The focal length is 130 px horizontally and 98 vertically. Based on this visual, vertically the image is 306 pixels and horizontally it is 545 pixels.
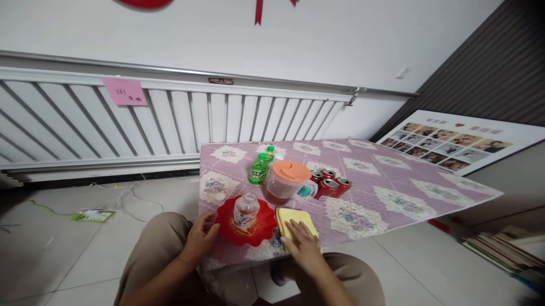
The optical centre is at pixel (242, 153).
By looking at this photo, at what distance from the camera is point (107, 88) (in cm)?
58.9

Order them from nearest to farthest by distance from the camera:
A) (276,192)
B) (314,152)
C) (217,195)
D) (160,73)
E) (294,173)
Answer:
(294,173)
(276,192)
(217,195)
(160,73)
(314,152)

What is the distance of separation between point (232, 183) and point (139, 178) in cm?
99.9

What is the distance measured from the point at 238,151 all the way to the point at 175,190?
2.326 feet

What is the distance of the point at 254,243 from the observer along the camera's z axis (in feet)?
1.181

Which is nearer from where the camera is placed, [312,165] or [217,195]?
[217,195]

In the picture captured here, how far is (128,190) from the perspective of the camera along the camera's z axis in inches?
41.70

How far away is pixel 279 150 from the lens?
0.946 metres

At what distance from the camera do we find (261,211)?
1.570 ft

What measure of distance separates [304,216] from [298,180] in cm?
18.7

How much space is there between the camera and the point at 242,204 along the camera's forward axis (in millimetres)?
361

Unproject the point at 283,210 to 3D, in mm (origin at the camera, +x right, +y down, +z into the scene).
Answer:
(139, 258, 456)

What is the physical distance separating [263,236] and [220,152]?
0.602 metres

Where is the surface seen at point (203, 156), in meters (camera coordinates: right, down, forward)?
(-0.235, 0.024, 0.794)

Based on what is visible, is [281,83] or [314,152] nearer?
[281,83]

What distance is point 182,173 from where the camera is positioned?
1176 mm

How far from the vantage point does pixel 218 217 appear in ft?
1.410

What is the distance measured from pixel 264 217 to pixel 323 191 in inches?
10.50

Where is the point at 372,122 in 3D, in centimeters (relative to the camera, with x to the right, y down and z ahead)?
(142.0, -45.0, 146.2)

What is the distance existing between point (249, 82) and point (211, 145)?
0.543 meters

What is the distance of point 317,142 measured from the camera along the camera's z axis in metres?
1.146

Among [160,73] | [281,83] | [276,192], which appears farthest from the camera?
[281,83]
